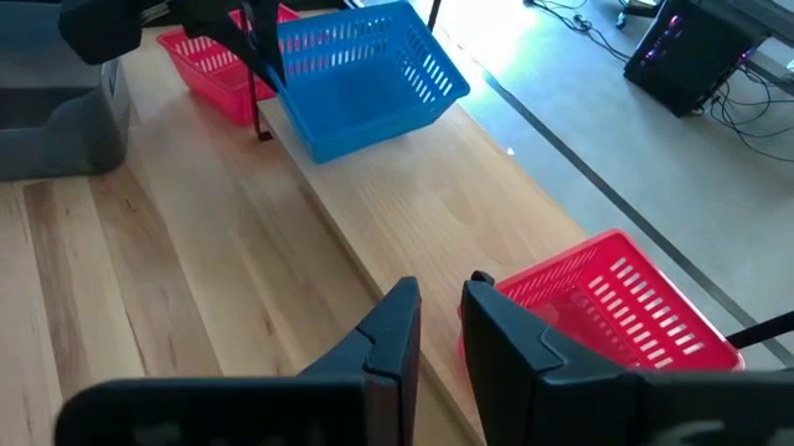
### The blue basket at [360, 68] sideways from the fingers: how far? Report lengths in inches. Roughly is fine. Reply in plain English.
Estimate: 2 in left.

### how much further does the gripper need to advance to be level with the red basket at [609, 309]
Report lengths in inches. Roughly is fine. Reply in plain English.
I'd say 7 in.

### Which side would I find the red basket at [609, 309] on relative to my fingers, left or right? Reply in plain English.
Right!

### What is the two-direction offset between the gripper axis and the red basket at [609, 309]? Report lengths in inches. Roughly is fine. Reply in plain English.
Move the gripper 6 in right and 4 in down.

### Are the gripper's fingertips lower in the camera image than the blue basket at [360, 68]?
Yep.

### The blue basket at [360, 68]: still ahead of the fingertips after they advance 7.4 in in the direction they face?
yep

